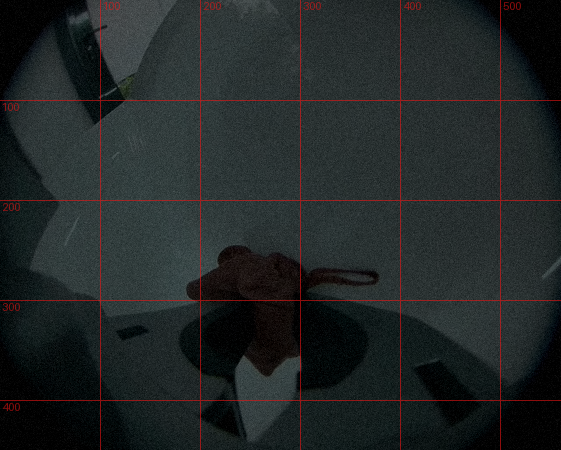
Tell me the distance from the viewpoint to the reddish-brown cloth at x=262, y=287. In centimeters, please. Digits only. 8.4
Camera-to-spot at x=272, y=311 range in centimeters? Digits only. 8.0
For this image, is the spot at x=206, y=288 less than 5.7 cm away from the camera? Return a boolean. false
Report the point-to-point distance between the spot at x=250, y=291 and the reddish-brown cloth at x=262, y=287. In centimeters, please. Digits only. 0.8
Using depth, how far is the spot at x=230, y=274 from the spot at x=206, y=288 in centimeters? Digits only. 2.9
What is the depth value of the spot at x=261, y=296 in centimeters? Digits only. 8.2
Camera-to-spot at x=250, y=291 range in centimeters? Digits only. 8.4
